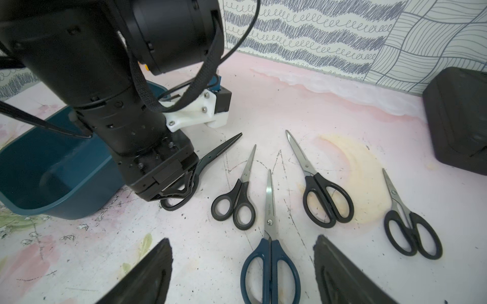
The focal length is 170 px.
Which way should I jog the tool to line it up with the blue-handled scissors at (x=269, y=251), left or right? right
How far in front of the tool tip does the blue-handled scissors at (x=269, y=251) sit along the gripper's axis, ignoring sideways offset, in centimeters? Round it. 8 centimeters
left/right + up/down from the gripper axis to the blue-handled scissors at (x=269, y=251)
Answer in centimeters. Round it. right by 3 centimeters, down by 12 centimeters
